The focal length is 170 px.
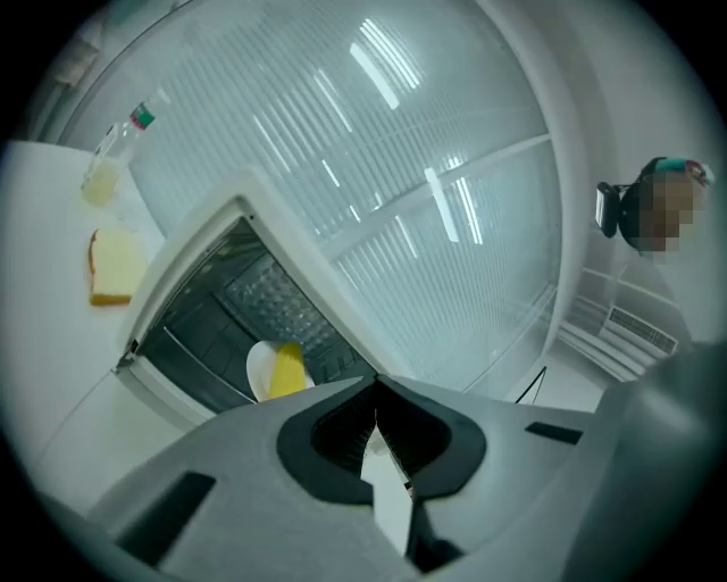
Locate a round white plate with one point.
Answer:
(260, 366)

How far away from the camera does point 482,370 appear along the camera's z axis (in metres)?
0.87

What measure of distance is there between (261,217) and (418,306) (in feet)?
1.63

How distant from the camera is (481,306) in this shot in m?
0.64

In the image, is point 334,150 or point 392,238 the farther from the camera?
point 392,238

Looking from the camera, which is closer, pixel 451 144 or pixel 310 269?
pixel 310 269

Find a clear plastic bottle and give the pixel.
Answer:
[117,154]

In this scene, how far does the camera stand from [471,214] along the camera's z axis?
0.47 meters

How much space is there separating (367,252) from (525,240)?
30.09 inches

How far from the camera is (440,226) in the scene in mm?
455

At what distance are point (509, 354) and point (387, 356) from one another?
1.30 m

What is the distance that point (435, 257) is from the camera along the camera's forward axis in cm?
48.7

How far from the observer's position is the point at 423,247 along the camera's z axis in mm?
462

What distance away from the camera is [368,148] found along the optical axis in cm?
32.6

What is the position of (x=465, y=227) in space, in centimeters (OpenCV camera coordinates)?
(30.5, -19.8, 48.3)

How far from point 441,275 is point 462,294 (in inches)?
5.64

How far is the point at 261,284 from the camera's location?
0.34 metres

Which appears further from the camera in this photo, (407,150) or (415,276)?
(415,276)

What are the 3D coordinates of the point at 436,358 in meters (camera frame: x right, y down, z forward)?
(0.286, 0.286, 0.663)
